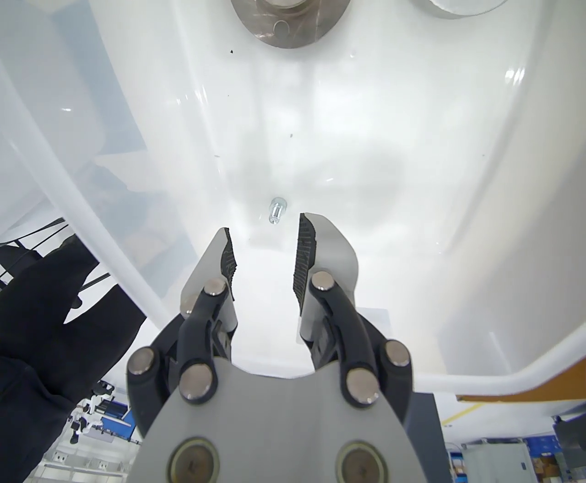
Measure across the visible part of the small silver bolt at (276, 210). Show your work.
Actual size ≈ 2.1 cm
Edges: (272, 223), (281, 197)
Size in the image = √((281 − 272)² + (223 − 197)²) = 28 px
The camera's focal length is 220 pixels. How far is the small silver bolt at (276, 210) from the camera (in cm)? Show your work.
Distance from the camera = focal length × actual size / size in the image = 220 × 2.1 / 28 = 16.5 cm
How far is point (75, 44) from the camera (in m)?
0.115
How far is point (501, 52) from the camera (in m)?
0.091
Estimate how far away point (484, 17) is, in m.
0.084
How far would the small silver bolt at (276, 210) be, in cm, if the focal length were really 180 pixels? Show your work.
Distance from the camera = focal length × actual size / size in the image = 180 × 2.1 / 28 = 13.5 cm
